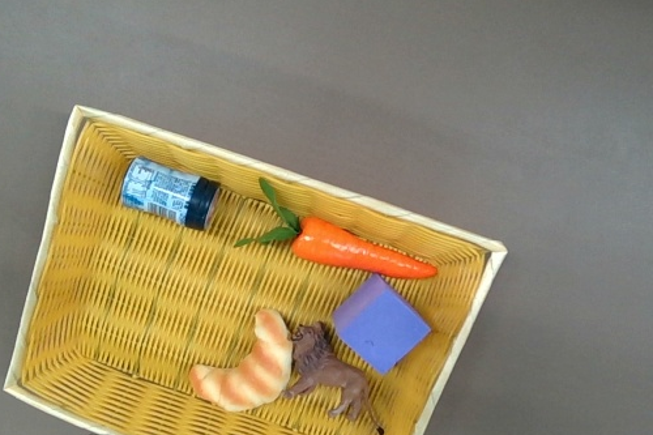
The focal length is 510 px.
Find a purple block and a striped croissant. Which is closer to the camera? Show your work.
Purple block: at (380, 323), depth ≈ 44.8 cm
Striped croissant: at (238, 369), depth ≈ 50.3 cm
Compare the depths: 44.8 < 50.3
Closer to the camera: purple block
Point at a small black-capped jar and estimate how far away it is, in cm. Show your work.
Position in the image: (171, 193)
Endpoints: (123, 179), (211, 207)
Size in pixels = √((211 − 123)² + (207 − 179)²) = 92 px
Physical size ≈ 8.1 cm
Depth = focal length × physical size / size in pixels = 510 × 8.1 / 92 = 44.9 cm
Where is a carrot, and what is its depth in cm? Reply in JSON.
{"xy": [357, 247], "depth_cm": 46.9}
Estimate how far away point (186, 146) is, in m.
0.424
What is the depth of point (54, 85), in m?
0.480
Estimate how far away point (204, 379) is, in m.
0.505
